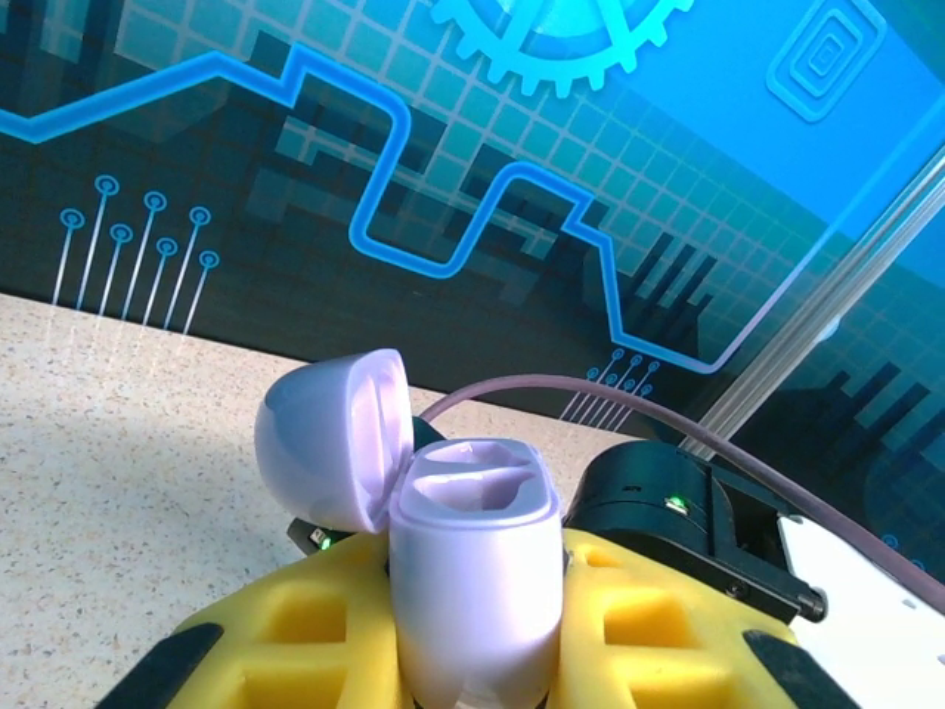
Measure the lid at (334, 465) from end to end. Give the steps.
Real span ≈ 2.1 cm
Opposite edges: (334, 361), (334, 529)
Apparent span = 529 − 361 = 168 px
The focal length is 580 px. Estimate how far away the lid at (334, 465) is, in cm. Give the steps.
Depth = focal length × real span / apparent span = 580 × 2.1 / 168 = 7.2 cm
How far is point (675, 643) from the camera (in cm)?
6.4
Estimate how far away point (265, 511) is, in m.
0.447
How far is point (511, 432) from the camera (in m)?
0.734
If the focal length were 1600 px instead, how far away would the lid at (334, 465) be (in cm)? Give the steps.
Depth = focal length × real span / apparent span = 1600 × 2.1 / 168 = 20.0 cm
